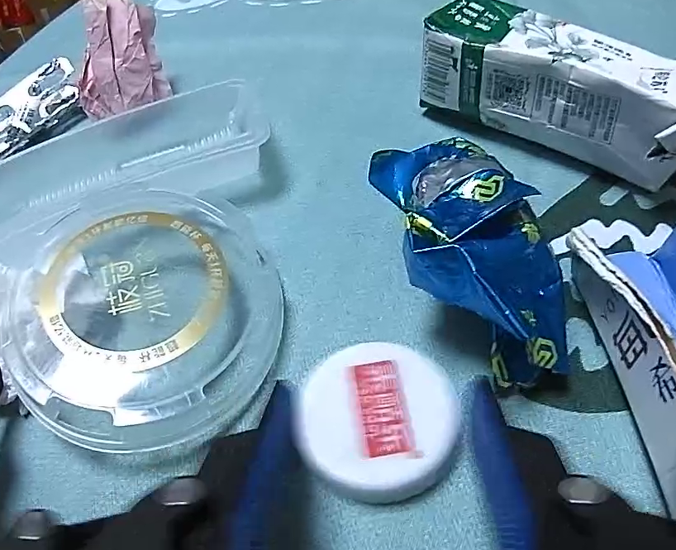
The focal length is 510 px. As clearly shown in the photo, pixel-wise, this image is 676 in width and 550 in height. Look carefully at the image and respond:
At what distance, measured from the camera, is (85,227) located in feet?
0.48

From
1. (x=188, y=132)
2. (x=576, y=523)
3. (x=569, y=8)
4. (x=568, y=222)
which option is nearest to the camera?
(x=576, y=523)

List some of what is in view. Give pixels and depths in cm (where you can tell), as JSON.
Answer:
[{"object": "green-white carton", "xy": [557, 88], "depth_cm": 15.4}, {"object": "white round cap", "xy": [381, 421], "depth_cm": 11.3}, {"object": "clear round lid", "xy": [135, 316]}, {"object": "blue foil wrapper", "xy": [478, 258], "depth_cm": 10.7}, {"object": "torn blue box", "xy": [673, 357], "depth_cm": 9.5}]

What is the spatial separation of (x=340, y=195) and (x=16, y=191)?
6.14 inches

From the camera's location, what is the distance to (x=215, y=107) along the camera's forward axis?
0.719 ft

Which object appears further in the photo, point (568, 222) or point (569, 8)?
point (569, 8)

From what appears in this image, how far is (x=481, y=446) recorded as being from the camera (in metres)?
0.10

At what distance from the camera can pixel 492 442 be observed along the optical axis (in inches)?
3.71

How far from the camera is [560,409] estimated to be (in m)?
0.12

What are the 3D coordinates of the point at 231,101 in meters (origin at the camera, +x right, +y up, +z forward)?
(-0.050, 0.079, 0.221)

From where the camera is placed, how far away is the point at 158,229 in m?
0.15

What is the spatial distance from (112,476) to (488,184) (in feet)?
0.42

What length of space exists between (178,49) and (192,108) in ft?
0.24

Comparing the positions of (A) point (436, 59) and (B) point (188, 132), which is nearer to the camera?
(A) point (436, 59)

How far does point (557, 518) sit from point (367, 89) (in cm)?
19.0

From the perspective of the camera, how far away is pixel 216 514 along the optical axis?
0.07 m

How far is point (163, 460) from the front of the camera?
4.85 inches

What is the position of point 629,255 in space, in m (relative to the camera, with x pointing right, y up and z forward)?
(0.088, 0.006, 0.137)
